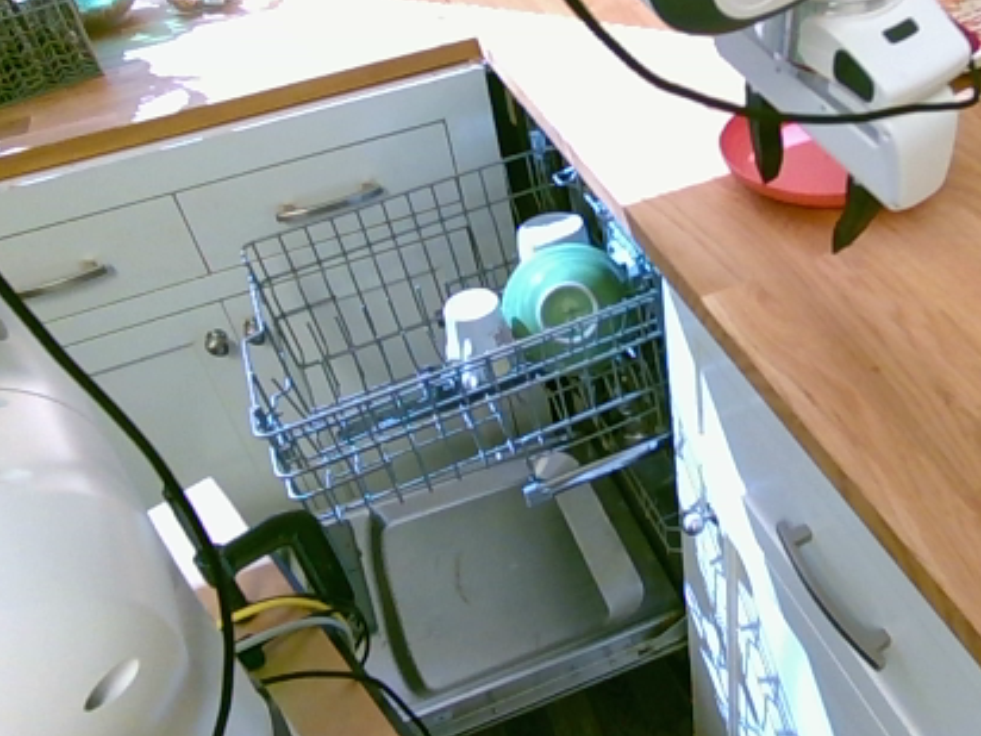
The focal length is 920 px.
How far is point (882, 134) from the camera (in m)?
0.55
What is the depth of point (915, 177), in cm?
54.6
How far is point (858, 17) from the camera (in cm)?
50.9
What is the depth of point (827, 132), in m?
0.60
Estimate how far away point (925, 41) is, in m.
0.51
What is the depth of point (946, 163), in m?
0.56
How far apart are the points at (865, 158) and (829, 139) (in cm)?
3.4
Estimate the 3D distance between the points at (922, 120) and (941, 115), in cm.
1.4
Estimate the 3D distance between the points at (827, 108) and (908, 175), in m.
0.07
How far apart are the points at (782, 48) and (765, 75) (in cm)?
8.2
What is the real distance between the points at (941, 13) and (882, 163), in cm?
9.1
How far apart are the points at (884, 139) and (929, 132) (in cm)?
2.9
